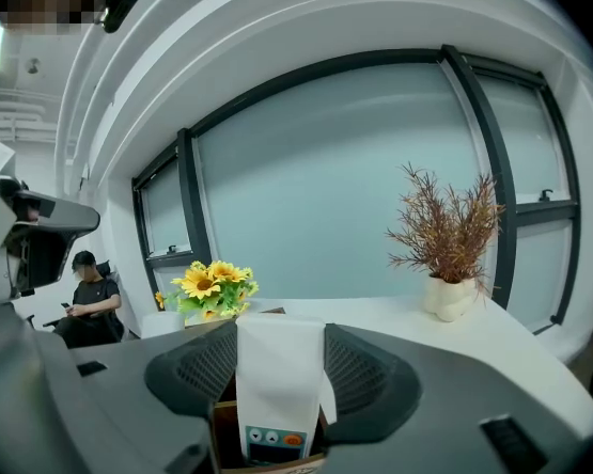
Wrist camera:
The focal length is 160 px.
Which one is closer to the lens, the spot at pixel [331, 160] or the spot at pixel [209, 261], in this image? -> the spot at pixel [331, 160]
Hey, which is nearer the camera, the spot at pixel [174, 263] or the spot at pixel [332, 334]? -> the spot at pixel [332, 334]
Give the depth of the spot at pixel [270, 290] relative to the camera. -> approximately 0.89 m
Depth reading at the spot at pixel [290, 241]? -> approximately 0.82 m
